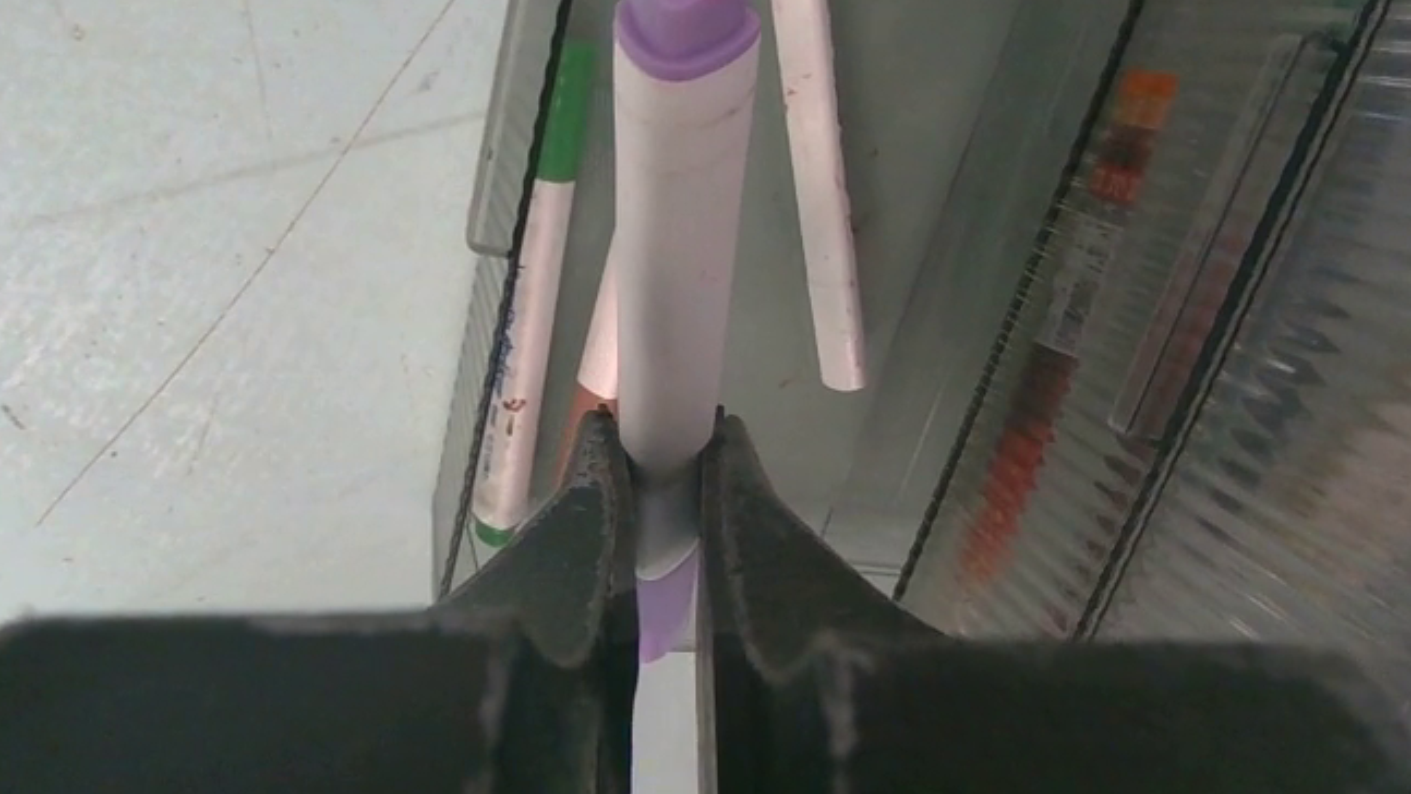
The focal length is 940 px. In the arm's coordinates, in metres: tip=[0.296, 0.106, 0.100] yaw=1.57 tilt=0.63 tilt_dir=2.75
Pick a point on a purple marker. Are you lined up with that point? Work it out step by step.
Purple marker: at (683, 214)
Where the gripper would land if it went straight down: (574, 281)
Gap right in the picture ≈ -0.012 m (measured parallel to the ground, though from here the point appears right of the landing spot)
Gap up in the picture ≈ 0.044 m
Picture right, in the arm's axes = (cos(yaw), sin(yaw)) = (cos(1.57), sin(1.57)) = (0.001, 1.000)
Picture up, in the arm's axes = (-sin(yaw), cos(yaw)) = (-1.000, 0.001)
Move = gap right * picture right + gap up * picture up = -0.012 * (0.001, 1.000) + 0.044 * (-1.000, 0.001) = (-0.044, -0.012) m
Goal = tip + move = (0.296, 0.106) + (-0.044, -0.012) = (0.252, 0.094) m
Distance to move = sqrt((-0.044)^2 + (-0.012)^2) = 0.046 m
Lined up (within 0.02 m)? 0.046 >= 0.02, so no
